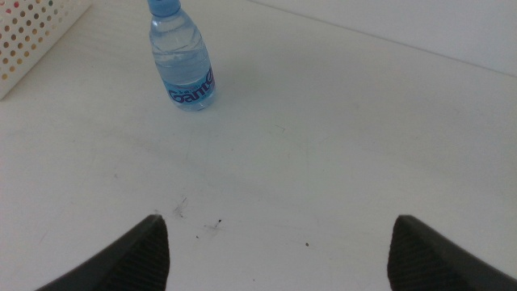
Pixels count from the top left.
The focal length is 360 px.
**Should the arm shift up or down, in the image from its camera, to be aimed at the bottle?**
up

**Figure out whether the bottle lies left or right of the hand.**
left

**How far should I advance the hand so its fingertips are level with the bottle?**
323 millimetres

